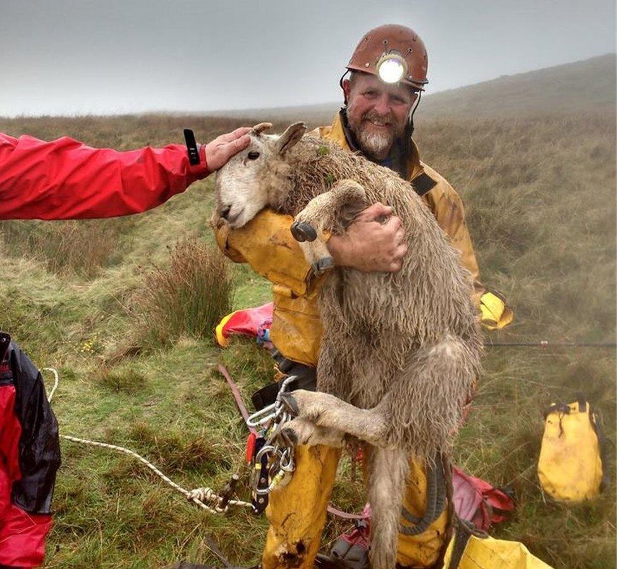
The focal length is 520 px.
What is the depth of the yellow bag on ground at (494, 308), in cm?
336.5
